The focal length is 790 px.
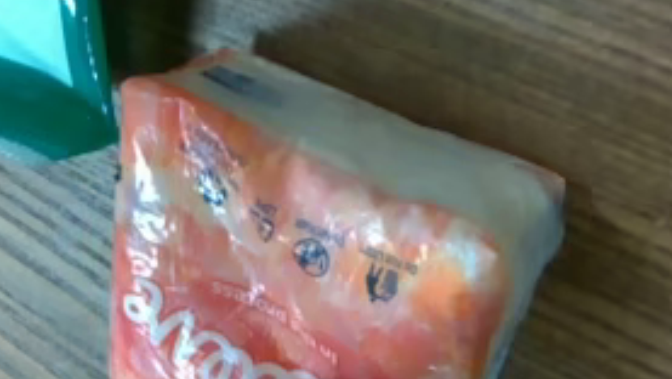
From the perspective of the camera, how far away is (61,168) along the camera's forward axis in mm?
146

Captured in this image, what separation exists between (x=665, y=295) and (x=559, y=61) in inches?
1.25

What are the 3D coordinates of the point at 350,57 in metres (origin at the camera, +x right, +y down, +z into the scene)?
(0.002, -0.018, 0.108)

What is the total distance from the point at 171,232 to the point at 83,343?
0.073m

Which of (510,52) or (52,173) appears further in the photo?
(52,173)

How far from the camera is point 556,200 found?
0.094 meters

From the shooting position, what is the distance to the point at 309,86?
10.7 cm

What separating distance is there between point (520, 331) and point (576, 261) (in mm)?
14

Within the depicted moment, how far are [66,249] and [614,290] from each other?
0.335 ft

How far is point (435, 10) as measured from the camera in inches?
3.95

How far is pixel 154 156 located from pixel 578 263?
0.182ft

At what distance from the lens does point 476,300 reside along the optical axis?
0.081 metres

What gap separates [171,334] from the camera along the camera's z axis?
0.103 m

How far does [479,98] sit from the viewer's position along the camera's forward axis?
10.1cm

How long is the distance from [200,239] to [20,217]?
0.076 m

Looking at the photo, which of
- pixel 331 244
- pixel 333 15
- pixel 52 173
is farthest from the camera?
pixel 52 173

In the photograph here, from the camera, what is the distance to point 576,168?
0.098 meters

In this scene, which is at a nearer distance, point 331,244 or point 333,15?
point 331,244

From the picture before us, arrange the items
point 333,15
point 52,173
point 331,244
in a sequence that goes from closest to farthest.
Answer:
1. point 331,244
2. point 333,15
3. point 52,173

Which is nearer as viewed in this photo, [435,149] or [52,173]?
[435,149]

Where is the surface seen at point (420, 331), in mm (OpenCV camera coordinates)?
(9, 15, 84)

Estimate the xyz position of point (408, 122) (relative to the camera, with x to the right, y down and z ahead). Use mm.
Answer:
(10, -9, 103)

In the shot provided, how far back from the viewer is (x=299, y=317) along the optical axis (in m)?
0.092
